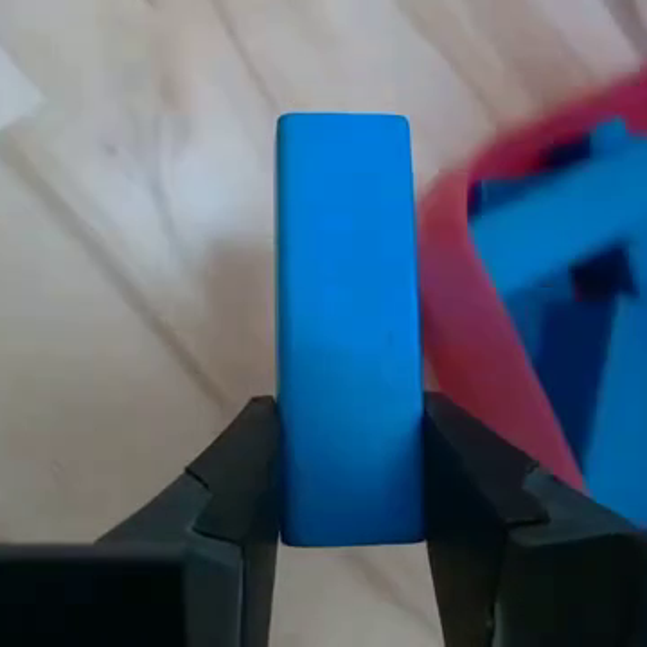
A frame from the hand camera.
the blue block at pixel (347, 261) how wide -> 2.3 cm
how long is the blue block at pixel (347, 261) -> 6.9 cm
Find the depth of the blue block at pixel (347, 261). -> 9.4 cm
